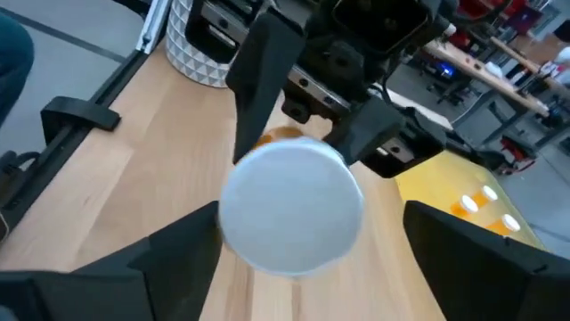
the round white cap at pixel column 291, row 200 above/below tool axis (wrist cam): 0.5 in up
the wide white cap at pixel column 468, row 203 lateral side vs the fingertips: Right
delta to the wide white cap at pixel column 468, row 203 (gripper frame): 9.7 in right, 5.6 in down and 10.4 in forward
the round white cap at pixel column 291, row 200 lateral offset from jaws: 0.3 in left
